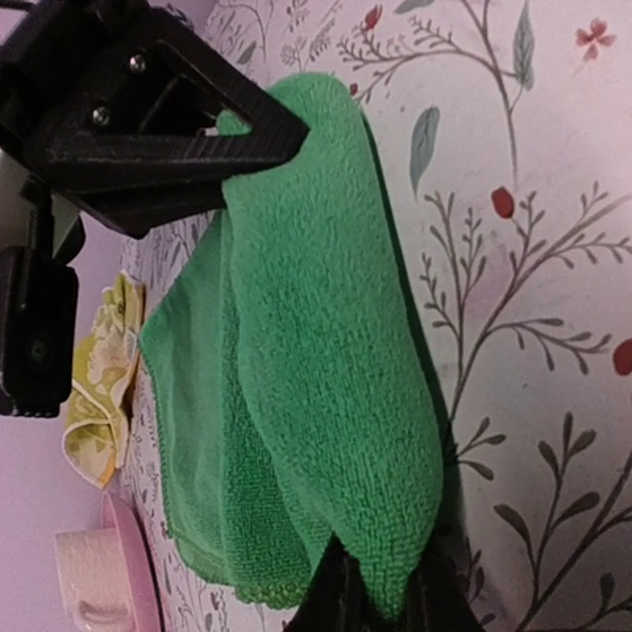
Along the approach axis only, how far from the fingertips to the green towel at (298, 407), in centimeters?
0.7 cm
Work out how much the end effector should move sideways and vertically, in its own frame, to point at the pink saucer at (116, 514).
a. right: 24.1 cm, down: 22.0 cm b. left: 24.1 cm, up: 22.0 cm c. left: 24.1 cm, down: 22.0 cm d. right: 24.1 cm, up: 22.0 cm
c
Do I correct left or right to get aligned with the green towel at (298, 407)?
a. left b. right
a
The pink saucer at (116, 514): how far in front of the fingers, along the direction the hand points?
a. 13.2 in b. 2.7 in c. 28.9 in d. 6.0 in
d
